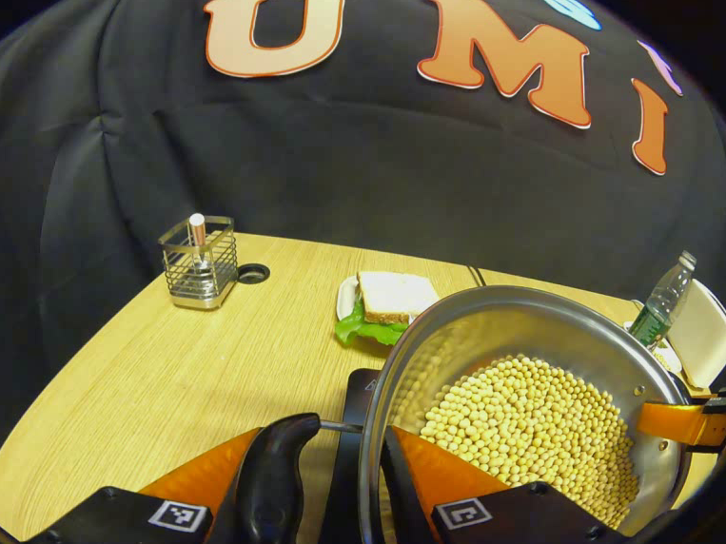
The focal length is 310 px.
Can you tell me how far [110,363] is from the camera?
237 mm

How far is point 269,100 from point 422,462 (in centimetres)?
60.2

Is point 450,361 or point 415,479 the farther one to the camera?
point 450,361

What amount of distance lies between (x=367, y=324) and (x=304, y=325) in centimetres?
8.4

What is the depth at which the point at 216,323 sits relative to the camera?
1.127 feet

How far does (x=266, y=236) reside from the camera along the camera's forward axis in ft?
2.006

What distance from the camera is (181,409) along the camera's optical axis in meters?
0.221

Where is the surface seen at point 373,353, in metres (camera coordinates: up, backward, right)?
(-0.108, -0.345, 0.014)

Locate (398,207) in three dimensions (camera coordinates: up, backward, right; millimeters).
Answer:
(141, -578, 71)

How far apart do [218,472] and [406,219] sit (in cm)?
56.6

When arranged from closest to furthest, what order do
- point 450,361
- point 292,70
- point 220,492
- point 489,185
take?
point 220,492 < point 450,361 < point 292,70 < point 489,185

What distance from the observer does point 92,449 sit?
0.465ft

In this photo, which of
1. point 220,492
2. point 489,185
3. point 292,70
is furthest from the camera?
point 489,185

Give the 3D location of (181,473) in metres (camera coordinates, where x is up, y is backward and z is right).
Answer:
(-0.083, -0.072, -0.063)

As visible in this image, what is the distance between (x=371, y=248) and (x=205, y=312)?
379 millimetres

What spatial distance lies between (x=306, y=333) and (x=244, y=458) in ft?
0.892

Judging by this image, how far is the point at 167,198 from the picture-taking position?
57.1 centimetres

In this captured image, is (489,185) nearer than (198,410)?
No

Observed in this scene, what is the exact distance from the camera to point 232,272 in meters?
0.397

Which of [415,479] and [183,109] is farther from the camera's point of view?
[183,109]

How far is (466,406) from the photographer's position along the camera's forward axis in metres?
0.194

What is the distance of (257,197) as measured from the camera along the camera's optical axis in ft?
1.924

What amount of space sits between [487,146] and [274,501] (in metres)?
0.600
